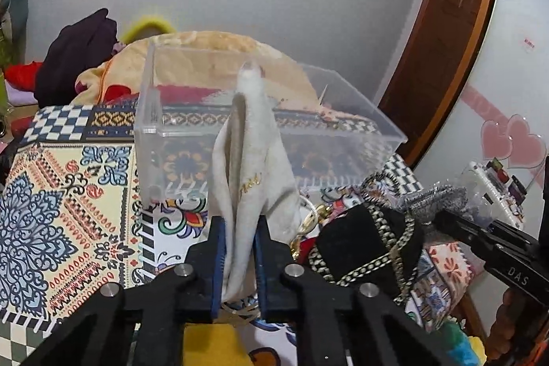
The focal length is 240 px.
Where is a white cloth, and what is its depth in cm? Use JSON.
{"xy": [254, 179], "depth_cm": 11.1}
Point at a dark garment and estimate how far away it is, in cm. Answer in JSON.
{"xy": [82, 45], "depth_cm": 60.6}
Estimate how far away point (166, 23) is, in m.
1.285
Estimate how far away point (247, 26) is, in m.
1.456
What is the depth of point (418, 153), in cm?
117.3
